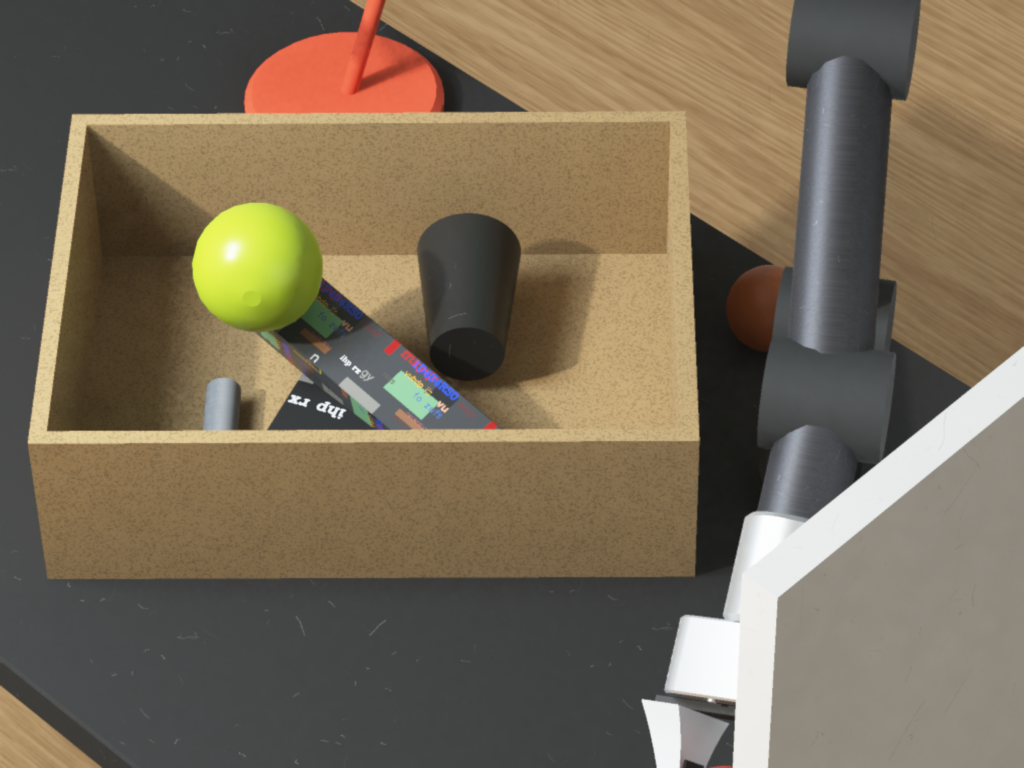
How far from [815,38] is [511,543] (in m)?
0.403

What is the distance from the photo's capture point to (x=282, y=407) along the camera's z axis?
2377mm

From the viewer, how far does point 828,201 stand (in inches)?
80.52

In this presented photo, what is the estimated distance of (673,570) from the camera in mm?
2309

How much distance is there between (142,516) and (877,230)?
1.669ft

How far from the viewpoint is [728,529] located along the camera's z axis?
2341mm

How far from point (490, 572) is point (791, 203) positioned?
1.427 meters

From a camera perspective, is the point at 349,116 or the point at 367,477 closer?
the point at 367,477

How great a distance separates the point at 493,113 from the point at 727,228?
48.50 inches

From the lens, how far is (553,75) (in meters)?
3.820

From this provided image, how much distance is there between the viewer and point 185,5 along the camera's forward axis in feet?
8.906

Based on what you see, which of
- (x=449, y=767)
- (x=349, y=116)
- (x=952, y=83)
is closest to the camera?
(x=449, y=767)

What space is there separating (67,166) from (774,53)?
154.8 cm

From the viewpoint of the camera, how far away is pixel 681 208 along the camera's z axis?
93.49 inches

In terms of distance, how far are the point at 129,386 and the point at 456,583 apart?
0.900ft

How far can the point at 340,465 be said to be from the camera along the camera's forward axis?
7.366 ft

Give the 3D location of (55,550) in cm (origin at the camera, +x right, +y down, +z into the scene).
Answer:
(-28.0, 10.2, 229.9)

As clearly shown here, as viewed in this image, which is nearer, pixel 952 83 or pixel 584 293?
pixel 584 293

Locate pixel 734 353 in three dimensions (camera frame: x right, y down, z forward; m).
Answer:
(0.146, -0.020, 2.452)

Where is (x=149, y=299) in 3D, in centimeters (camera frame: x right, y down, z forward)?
(-24.1, -5.6, 249.1)

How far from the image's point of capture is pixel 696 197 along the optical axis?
3.686 metres

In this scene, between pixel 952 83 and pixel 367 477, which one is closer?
pixel 367 477

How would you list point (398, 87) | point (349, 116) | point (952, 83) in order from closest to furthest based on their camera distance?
point (349, 116) < point (398, 87) < point (952, 83)
